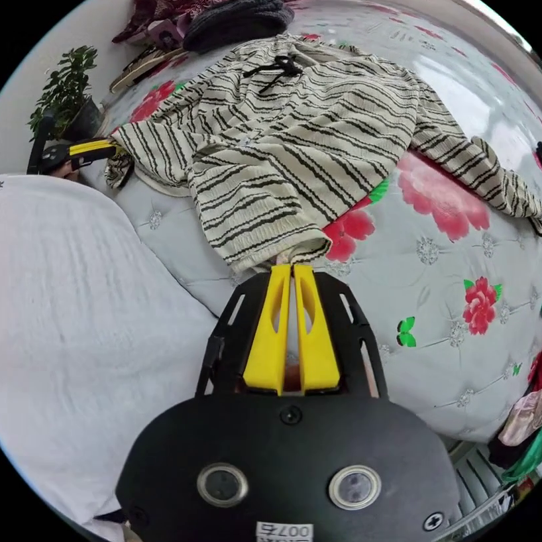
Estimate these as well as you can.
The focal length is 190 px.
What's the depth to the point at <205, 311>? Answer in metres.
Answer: 0.264m
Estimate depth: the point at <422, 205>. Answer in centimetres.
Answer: 20.7cm
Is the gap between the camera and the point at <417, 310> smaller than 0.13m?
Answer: nope
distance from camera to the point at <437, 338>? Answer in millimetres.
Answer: 186mm
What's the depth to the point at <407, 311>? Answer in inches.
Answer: 8.0in
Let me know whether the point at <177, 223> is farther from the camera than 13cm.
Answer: yep
